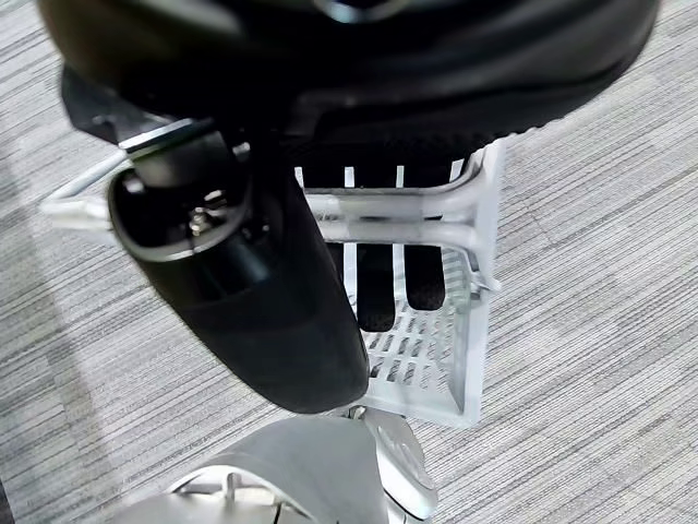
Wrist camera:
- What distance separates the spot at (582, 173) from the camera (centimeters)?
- 63.8 cm.
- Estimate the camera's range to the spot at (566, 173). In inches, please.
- 25.2 in.
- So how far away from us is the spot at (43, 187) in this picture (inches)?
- 28.5 in.
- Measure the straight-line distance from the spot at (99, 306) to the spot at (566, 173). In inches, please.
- 37.8 in.
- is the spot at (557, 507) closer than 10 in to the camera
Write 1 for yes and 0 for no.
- 0
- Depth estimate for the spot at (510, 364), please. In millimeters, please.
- 583 mm.
